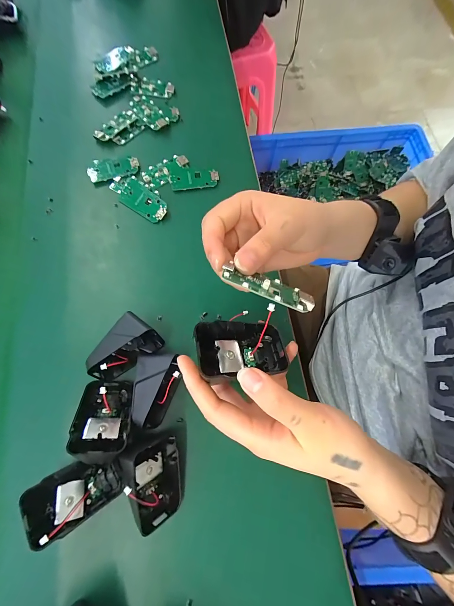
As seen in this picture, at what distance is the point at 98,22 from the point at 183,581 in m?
0.791

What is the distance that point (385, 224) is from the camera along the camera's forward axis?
272 mm

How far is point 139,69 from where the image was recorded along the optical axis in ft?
1.347

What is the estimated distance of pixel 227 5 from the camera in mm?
698

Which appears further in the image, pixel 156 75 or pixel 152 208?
pixel 156 75

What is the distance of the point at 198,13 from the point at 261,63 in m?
0.512

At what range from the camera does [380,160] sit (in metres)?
0.782

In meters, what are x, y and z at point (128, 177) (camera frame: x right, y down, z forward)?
(-0.128, -0.162, 0.345)

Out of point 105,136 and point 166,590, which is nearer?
point 166,590

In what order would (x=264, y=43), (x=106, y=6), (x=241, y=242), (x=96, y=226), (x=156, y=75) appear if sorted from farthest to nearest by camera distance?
(x=264, y=43) > (x=106, y=6) > (x=156, y=75) > (x=96, y=226) > (x=241, y=242)

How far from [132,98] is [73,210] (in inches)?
7.76

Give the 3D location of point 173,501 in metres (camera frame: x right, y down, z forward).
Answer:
(-0.048, 0.177, 0.239)

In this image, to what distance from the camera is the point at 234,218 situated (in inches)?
7.83

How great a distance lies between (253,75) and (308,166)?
366 millimetres

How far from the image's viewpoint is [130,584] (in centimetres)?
23.8

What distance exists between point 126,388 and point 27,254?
0.194 m

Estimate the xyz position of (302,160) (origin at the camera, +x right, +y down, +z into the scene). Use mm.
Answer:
(224, -424, 792)

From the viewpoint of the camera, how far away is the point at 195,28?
1.467ft

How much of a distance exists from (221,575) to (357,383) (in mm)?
245

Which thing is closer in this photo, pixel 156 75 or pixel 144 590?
pixel 144 590

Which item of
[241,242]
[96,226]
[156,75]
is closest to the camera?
[241,242]

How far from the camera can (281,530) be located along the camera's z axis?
0.300 meters

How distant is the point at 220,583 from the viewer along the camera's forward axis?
0.830 ft
